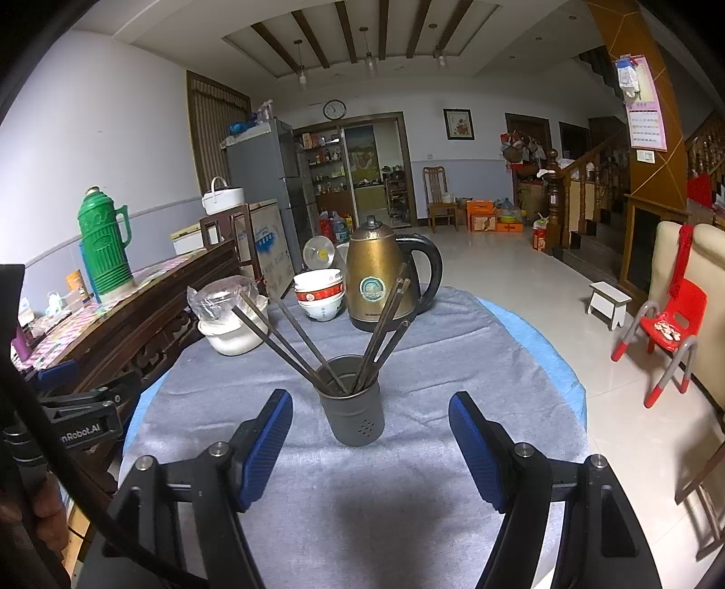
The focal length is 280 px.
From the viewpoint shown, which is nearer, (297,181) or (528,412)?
(528,412)

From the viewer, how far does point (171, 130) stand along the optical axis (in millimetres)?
1528

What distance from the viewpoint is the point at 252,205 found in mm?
1945

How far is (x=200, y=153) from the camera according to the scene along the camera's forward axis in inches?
79.11

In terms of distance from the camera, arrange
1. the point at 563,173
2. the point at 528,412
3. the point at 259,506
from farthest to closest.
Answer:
the point at 563,173
the point at 528,412
the point at 259,506

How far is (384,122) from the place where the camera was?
387.1 centimetres

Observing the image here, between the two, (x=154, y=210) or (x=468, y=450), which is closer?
(x=468, y=450)

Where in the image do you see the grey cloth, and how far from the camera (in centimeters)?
(407, 476), 29.7 centimeters

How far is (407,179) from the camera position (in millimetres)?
4253

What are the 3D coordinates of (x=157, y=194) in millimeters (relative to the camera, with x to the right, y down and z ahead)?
(-1615, -963, 1519)

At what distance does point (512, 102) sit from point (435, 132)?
5.558 ft

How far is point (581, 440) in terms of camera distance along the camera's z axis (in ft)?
0.846

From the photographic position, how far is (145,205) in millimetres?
1405

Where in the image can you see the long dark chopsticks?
(282, 342)

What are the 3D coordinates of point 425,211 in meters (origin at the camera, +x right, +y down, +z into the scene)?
(0.992, -1.861, 4.474)

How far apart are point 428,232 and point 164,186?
11.850 ft

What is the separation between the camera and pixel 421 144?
12.869 ft

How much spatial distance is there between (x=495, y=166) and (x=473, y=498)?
516.2 centimetres

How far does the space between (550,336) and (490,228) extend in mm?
3003

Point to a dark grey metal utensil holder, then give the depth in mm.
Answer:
[352, 412], 314 mm
